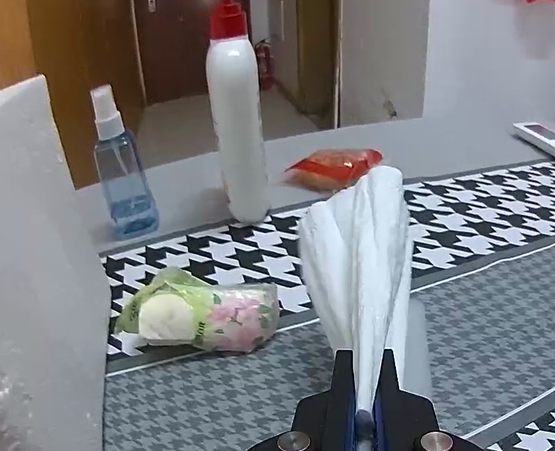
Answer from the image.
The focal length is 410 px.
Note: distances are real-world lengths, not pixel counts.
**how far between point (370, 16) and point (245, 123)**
around 1.57 m

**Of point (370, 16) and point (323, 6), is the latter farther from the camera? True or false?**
true

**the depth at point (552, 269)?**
around 0.25 m

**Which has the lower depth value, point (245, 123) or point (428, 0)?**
point (245, 123)

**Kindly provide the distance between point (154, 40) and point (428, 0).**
around 2.87 m

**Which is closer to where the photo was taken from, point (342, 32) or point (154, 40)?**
point (342, 32)

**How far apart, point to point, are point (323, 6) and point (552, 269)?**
around 2.67 m

